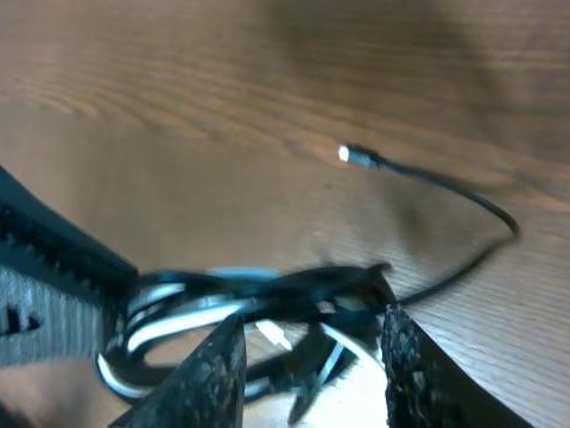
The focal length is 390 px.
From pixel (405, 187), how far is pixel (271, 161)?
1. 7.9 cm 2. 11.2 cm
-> 2
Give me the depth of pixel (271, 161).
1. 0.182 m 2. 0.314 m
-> 2
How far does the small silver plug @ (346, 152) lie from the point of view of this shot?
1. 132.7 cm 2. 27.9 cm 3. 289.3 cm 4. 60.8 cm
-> 2
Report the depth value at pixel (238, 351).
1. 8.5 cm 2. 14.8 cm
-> 1
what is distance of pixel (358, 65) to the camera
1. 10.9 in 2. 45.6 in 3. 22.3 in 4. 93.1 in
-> 1
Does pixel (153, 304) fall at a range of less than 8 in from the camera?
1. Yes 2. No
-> 1
